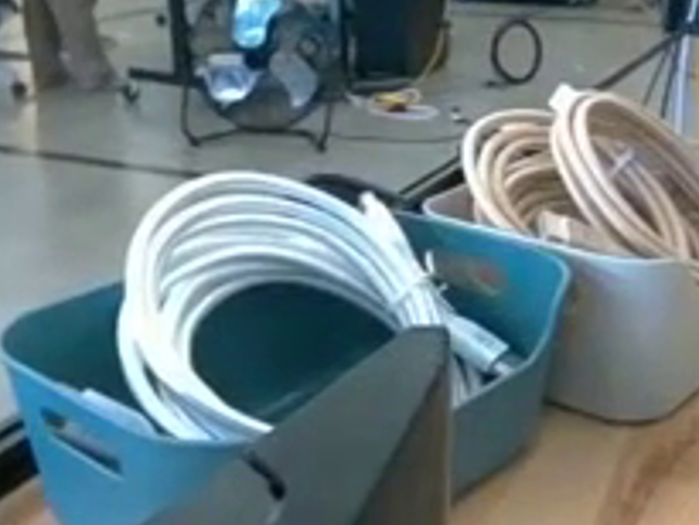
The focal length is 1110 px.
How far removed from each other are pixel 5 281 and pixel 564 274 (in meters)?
2.608

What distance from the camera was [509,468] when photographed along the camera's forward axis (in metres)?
0.405

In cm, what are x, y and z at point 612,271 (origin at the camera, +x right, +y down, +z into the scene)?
(10.4, 0.3, 42.9)

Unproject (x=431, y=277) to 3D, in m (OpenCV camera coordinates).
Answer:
(0.036, 0.006, 0.468)

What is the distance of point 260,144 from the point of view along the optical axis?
3498 millimetres

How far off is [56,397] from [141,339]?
0.035 metres

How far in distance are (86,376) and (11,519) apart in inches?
2.71

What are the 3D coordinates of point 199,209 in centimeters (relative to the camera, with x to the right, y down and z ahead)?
(-5.9, -2.2, 45.7)

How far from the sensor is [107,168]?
352.3cm

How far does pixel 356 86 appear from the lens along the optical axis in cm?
387.5

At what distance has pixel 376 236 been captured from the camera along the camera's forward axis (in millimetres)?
454

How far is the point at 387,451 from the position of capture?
78 millimetres

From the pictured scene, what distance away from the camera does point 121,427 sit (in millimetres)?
353

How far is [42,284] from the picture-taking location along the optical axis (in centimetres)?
282.5

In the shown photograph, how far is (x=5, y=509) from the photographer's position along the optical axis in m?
0.432
